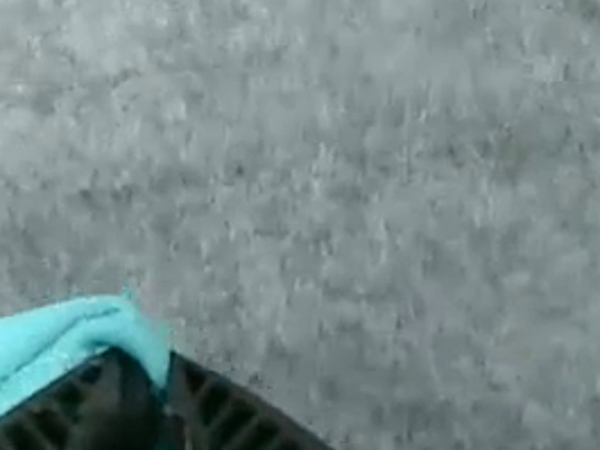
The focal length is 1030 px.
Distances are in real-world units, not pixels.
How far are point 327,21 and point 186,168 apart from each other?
0.035 m

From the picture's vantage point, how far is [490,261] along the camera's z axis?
17.1 cm

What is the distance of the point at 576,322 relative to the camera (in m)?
0.170

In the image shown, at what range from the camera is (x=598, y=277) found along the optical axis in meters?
0.171

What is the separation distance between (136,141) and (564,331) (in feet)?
0.251

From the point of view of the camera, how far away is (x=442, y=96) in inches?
6.93

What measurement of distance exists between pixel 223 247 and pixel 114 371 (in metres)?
0.047

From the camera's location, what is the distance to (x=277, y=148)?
173 millimetres

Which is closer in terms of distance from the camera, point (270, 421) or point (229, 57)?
point (270, 421)

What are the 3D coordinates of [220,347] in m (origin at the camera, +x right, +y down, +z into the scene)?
(-0.013, 0.020, 0.166)

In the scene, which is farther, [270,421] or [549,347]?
[549,347]

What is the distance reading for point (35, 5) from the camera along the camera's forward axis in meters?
0.175

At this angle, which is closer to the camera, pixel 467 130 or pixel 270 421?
pixel 270 421

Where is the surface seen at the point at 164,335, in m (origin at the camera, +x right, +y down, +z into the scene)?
(-0.022, 0.018, 0.166)

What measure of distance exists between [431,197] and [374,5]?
3.5cm

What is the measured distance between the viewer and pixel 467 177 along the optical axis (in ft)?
0.570

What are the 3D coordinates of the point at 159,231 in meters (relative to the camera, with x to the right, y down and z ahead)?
(-0.023, 0.001, 0.169)

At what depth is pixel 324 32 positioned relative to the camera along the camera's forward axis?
177 millimetres

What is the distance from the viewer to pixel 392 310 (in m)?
0.169

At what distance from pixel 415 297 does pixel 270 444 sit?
0.061 metres

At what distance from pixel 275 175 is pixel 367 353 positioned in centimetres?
3.3
